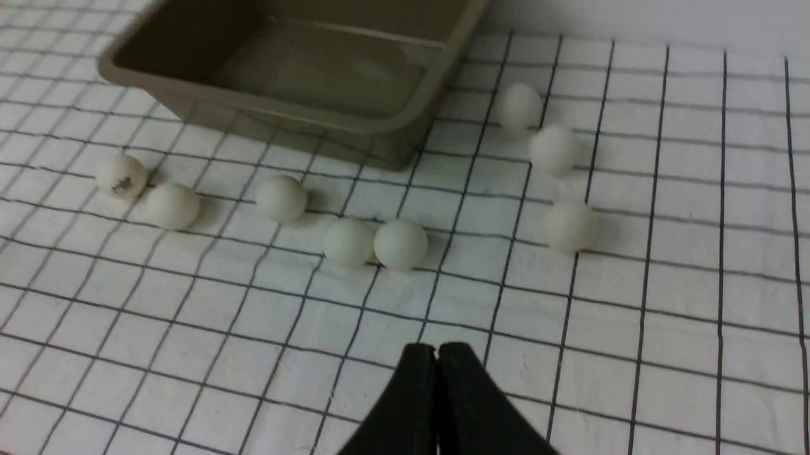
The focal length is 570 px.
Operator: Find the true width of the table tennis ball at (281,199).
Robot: Roughly 4.1 cm.
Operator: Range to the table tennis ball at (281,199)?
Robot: Roughly 45.3 cm.
